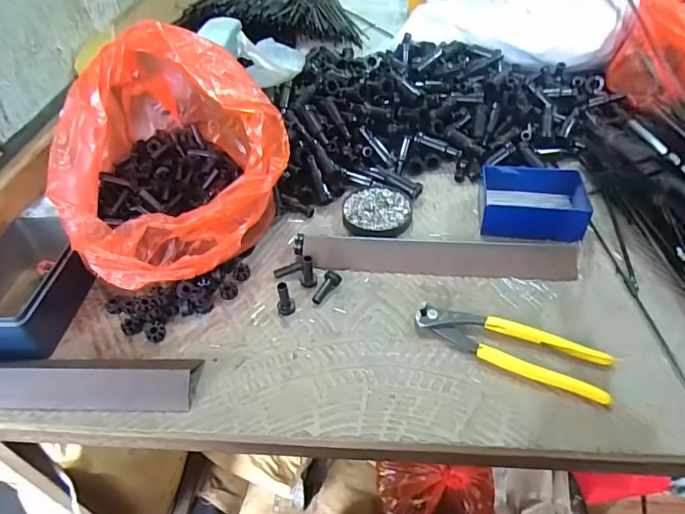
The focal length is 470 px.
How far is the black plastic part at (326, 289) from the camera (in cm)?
48.5
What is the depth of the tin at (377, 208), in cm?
57.0
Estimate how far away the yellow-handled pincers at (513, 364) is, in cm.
41.6
